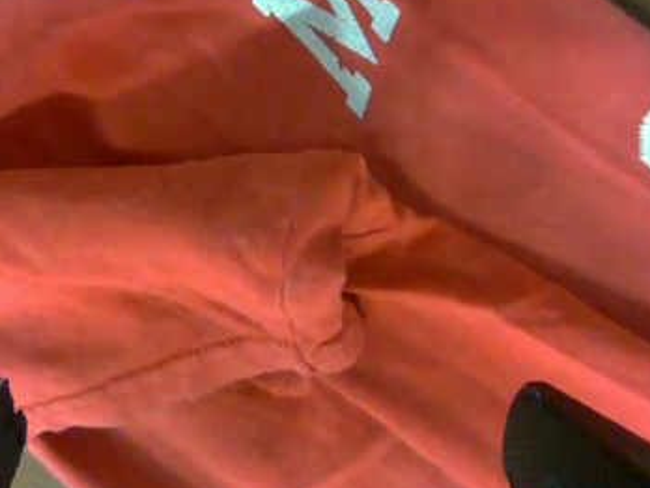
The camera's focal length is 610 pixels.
> The orange cloth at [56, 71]: nearer than 5.9 centimeters to the end effector's fingertips? Reply YES or NO.
NO
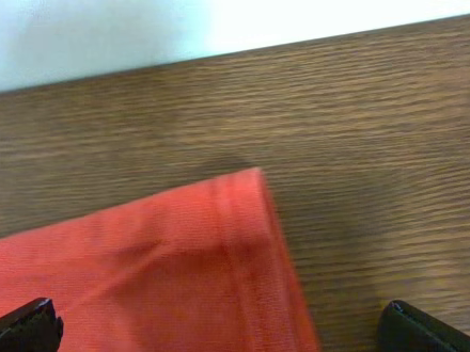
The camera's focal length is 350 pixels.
> The wrinkled orange cloth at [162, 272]: nearer than 3.7 centimeters to the end effector's fingertips? Reply YES or NO.
YES
